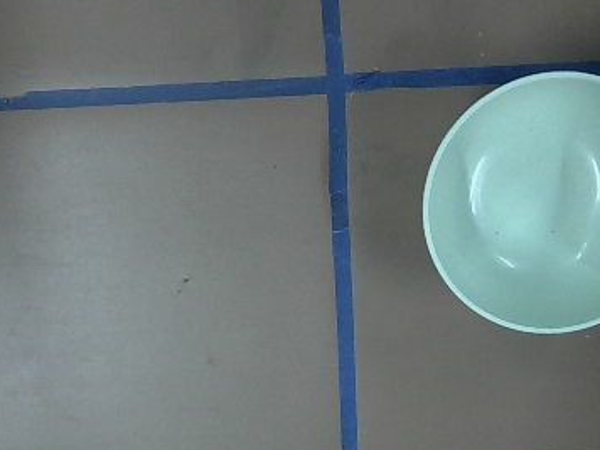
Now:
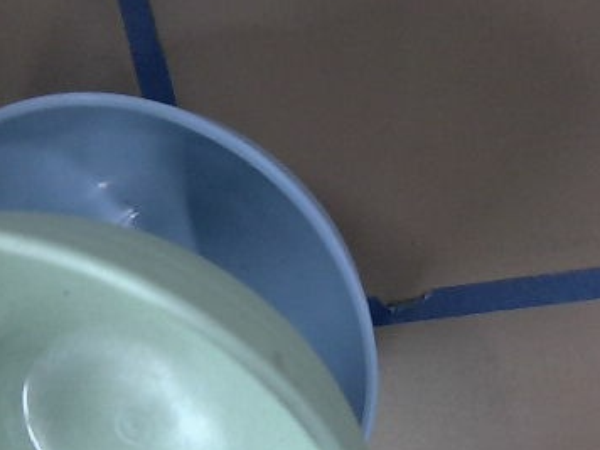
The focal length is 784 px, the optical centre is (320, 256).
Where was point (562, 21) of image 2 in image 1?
out of view
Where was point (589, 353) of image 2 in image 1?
[111, 138]
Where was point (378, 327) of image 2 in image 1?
out of view
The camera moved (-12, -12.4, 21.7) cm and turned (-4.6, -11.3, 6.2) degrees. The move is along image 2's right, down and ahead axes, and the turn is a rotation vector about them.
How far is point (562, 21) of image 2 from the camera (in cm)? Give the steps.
Same point in image 1: out of view, so can't triangulate
Depth ≈ 21.3 cm
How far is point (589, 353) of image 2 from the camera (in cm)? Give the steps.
Same point in image 1: (111, 138)
Lens distortion: small
With the camera's turn undone = (111, 138) rotated by (4.6, 11.3, -6.2) degrees = (254, 92)
Shift in x = 254 − 589 = -335 px
Pixels from centre = 254 − 320 = -66 px
Depth = (focal length × move right − pixels from centre × move ahead) ÷ shift = (784 × (-12) − (-66) × 21.7) ÷ (-335) = (-9408 − (-1432.2)) ÷ (-335) = -7975.8 ÷ (-335) = 23.8 cm
